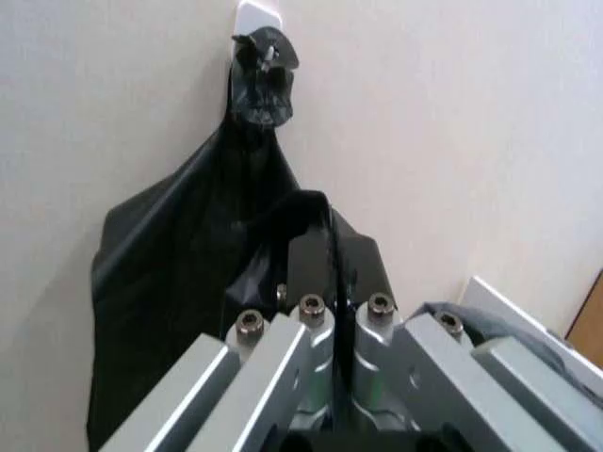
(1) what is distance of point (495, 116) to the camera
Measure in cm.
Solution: 56 centimetres
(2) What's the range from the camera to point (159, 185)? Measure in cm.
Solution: 28 centimetres
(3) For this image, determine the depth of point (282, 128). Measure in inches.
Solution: 14 inches
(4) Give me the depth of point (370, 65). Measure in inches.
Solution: 15 inches
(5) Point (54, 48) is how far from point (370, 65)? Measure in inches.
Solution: 13 inches
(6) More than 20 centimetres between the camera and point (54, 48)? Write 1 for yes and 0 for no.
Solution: 1
